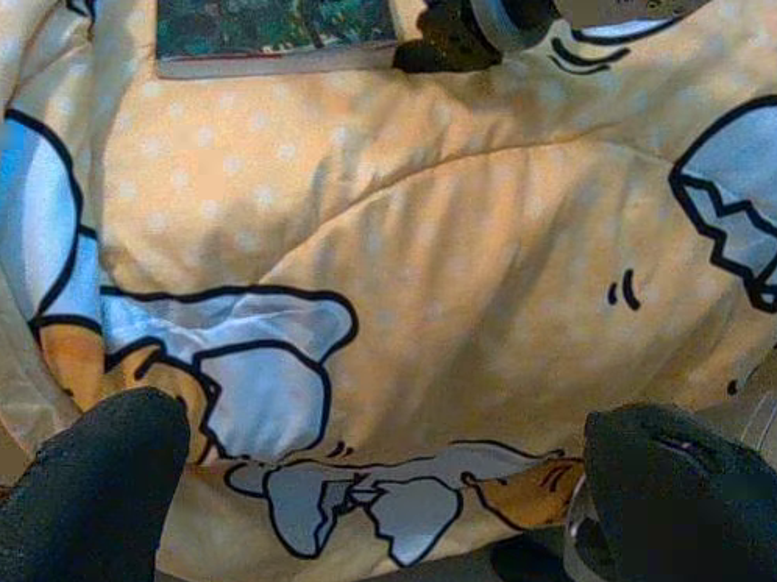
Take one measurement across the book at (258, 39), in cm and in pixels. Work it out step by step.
True size ≈ 13.8 cm
Edges: (158, 39), (397, 39)
Size in pixels = 397 - 158 = 239 px
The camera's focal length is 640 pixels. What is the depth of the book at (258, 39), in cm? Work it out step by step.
Depth = focal length · true size / size in pixels = 640 · 13.8 / 239 = 37.0 cm
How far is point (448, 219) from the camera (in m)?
0.349
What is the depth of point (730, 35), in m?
0.342
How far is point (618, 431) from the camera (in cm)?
9.2
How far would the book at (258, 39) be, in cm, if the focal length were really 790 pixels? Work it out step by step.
Depth = focal length · true size / size in pixels = 790 · 13.8 / 239 = 45.6 cm
